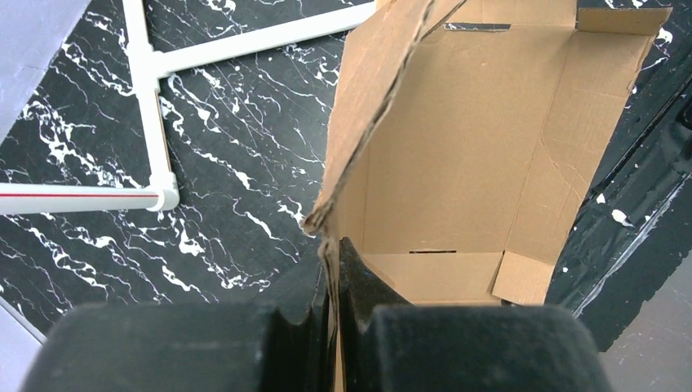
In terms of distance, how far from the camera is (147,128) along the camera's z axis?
0.483 metres

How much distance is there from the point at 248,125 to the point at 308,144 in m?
0.090

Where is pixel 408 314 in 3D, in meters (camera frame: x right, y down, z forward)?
(0.006, 0.011, 0.033)

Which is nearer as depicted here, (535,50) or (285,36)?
(535,50)

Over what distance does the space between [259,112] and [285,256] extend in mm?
202

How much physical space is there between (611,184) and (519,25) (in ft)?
0.834

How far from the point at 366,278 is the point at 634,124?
1.638ft

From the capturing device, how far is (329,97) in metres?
0.476

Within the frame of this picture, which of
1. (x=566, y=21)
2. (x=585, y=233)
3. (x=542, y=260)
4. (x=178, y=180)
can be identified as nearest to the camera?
(x=566, y=21)

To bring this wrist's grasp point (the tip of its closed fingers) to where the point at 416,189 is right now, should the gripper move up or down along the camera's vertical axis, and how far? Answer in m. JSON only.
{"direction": "up", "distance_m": 0.029}

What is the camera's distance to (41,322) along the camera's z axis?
536 mm

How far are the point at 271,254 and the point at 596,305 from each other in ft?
1.374

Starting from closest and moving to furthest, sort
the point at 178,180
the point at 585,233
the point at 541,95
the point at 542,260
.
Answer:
the point at 541,95
the point at 542,260
the point at 585,233
the point at 178,180

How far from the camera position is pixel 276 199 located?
1.594ft

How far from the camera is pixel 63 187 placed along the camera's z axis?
321 millimetres

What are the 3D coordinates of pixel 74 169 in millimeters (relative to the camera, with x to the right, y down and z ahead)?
(-402, -46, 529)

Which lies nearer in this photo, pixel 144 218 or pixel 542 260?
pixel 542 260

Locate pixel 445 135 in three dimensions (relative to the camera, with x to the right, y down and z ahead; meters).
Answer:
(0.108, -0.066, 0.360)

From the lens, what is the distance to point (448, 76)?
0.329 meters

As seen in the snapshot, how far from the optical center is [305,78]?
480 mm

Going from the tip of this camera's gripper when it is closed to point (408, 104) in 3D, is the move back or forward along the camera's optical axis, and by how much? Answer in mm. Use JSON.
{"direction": "forward", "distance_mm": 189}

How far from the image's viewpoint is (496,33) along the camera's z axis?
31.4 cm

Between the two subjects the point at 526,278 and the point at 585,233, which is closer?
the point at 526,278

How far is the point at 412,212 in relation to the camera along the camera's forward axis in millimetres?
399

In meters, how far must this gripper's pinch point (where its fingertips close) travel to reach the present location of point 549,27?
0.305

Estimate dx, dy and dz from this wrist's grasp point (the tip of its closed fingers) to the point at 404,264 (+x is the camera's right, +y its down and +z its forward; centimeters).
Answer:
(8.0, 6.0, 27.5)

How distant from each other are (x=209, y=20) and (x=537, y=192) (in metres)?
0.486
